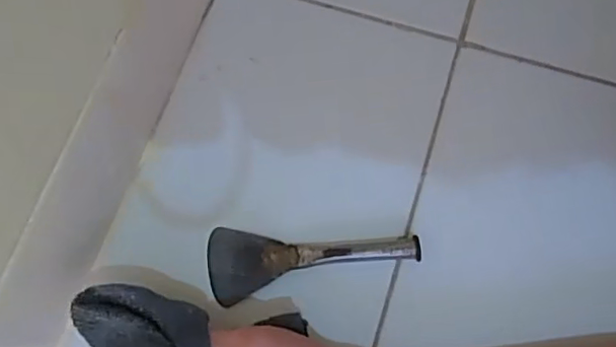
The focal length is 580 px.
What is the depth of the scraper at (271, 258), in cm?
39.0
